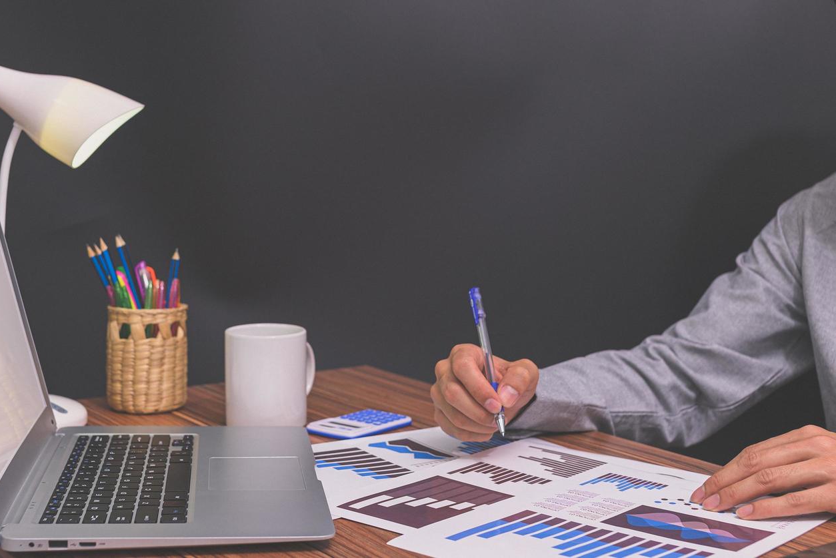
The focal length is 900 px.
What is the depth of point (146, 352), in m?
1.106
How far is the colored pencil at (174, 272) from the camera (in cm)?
115.2
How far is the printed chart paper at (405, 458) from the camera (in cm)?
92.4
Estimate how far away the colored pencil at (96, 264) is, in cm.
112.8
